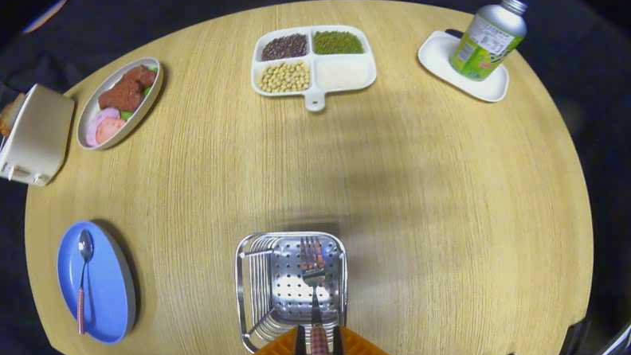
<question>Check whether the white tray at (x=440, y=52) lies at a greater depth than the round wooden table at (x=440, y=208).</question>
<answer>Yes</answer>
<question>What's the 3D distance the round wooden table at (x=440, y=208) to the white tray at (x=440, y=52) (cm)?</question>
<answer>Just about 27.0 centimeters.</answer>
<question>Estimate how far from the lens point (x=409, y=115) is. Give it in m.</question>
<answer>Point (x=409, y=115) sits about 0.292 meters away.</answer>
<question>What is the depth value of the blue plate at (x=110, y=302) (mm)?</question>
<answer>About 246 millimeters.</answer>
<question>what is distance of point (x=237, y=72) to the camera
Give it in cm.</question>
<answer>Roughly 34.2 centimeters.</answer>
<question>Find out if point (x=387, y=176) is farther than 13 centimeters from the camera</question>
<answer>Yes</answer>
